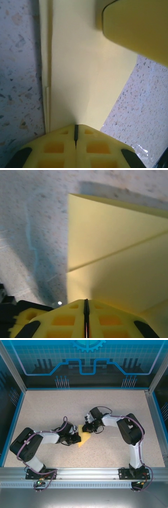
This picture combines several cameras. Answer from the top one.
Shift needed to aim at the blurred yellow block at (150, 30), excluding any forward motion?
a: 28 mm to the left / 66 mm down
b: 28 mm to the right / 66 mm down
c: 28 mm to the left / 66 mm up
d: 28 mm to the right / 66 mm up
d
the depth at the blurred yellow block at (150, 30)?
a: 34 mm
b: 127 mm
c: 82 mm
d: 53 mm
d
